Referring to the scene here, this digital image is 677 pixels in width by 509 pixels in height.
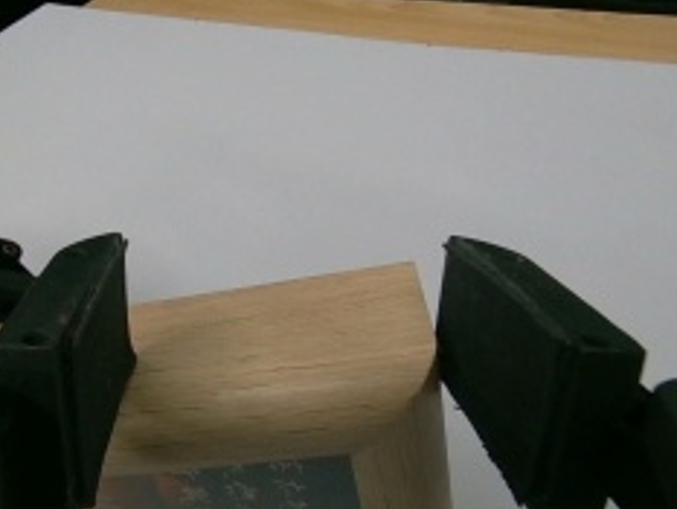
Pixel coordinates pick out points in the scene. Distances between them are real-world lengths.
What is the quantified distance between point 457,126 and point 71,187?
0.217 meters

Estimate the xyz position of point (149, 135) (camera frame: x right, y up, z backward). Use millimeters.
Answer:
(-116, 73, -374)

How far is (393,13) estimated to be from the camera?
493 millimetres

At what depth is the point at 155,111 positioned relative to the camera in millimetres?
393

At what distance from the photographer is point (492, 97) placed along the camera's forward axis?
1.181 ft

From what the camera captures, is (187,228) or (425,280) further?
(187,228)

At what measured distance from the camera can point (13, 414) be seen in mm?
67

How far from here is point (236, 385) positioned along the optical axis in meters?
0.093

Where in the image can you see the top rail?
[254, 362]

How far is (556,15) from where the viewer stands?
0.460m

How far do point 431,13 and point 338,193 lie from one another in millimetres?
233

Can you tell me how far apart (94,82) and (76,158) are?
91 mm

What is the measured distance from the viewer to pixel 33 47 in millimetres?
488

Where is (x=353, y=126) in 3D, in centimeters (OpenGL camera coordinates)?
(0.6, 7.0, -35.5)

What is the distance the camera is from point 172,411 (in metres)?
0.092

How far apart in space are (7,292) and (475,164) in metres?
0.221

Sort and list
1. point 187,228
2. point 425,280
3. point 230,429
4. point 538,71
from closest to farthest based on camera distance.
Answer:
1. point 230,429
2. point 425,280
3. point 187,228
4. point 538,71

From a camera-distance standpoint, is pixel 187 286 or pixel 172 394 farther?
pixel 187 286
